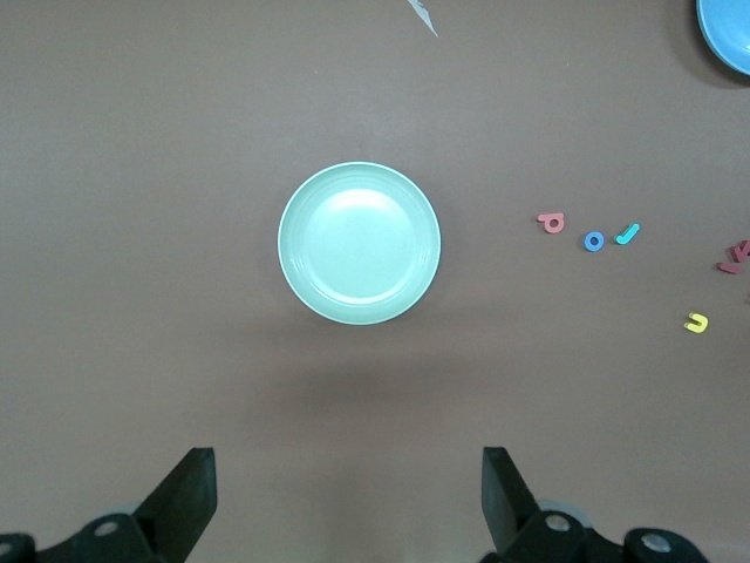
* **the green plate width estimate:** 196 mm
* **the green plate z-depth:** 569 mm
